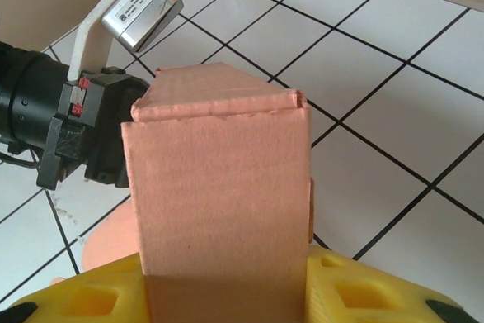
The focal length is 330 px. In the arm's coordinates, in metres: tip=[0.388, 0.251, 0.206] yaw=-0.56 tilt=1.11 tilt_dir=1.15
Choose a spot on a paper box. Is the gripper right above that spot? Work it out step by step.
Paper box: pixel (217, 140)
Going straight down, the gripper lands at: (227, 267)
Error right in the image ≈ 0.010 m (measured parallel to the ground, though from here the point appears left of the landing spot)
Error up in the image ≈ 0.013 m
Image right, in the arm's axes = (cos(yaw), sin(yaw)) = (cos(-0.56), sin(-0.56)) = (0.847, -0.531)
Image up, in the arm's axes = (-sin(yaw), cos(yaw)) = (0.531, 0.847)
Move = error right × image right + error up × image up = 0.010 × (0.847, -0.531) + 0.013 × (0.531, 0.847) = (0.015, 0.006) m
Goal = tip + move = (0.388, 0.251) + (0.015, 0.006) = (0.403, 0.257) m
Distance to move = √(0.015² + 0.006²) = 0.016 m
Lined up (within 0.02 m)? 0.016 < 0.02, so yes
